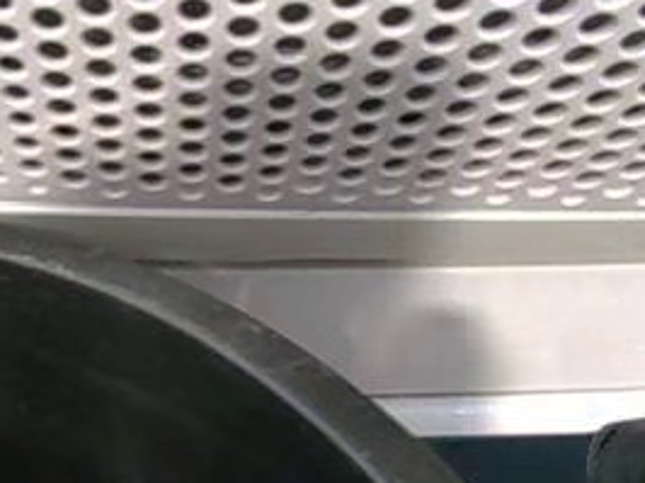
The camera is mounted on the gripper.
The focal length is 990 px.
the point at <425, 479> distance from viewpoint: 13.8 centimeters.
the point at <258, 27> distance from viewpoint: 15.9 centimeters.
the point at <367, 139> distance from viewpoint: 18.4 centimeters.
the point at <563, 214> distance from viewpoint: 21.3 centimeters.
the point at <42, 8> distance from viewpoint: 15.4 centimeters.
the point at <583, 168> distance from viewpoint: 19.7 centimeters.
